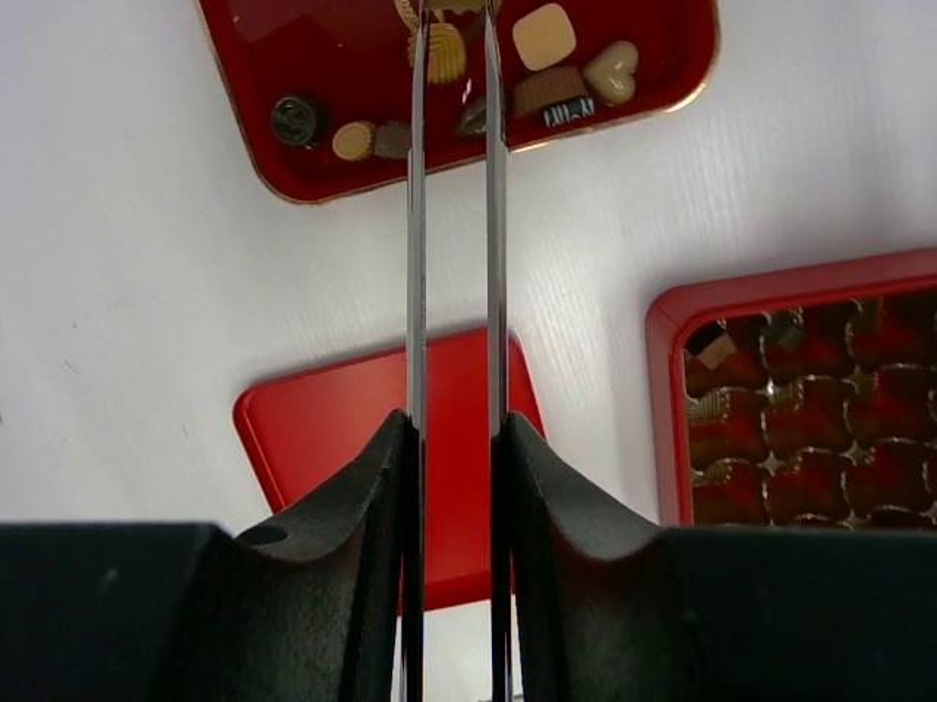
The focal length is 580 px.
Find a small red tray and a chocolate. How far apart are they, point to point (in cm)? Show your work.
Small red tray: pixel (337, 59), depth ≈ 29.5 cm
Chocolate: pixel (545, 35), depth ≈ 27.6 cm
Gap in the image plane ≈ 10.5 cm
Depth gap = 29.5 − 27.6 = 1.9 cm
Total distance = √(gap in the image plane² + depth gap²) = √(10.5² + 1.9²) = 10.7 cm
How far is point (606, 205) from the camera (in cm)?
31.3
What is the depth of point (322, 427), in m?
0.366
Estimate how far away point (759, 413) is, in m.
0.315
